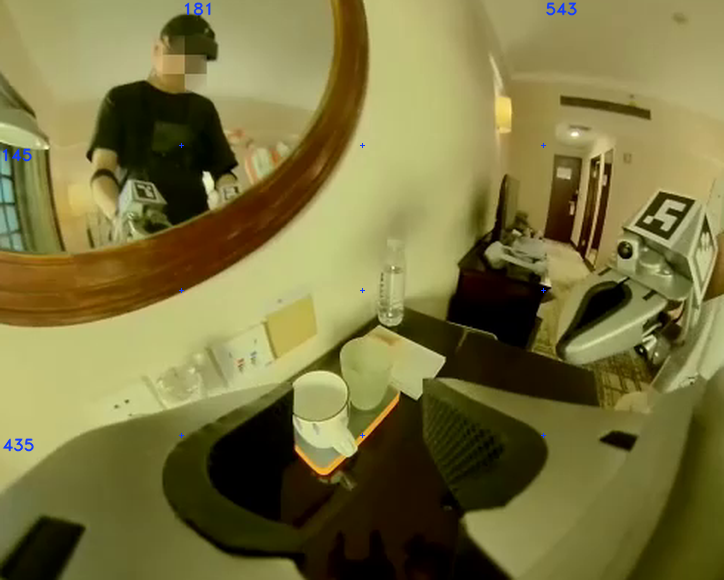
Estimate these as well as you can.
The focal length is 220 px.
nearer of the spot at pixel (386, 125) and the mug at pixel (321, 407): The mug at pixel (321, 407)
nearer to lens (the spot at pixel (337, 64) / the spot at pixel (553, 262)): The spot at pixel (337, 64)
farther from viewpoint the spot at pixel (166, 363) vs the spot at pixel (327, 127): The spot at pixel (327, 127)
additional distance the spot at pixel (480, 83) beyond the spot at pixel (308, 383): 671 millimeters
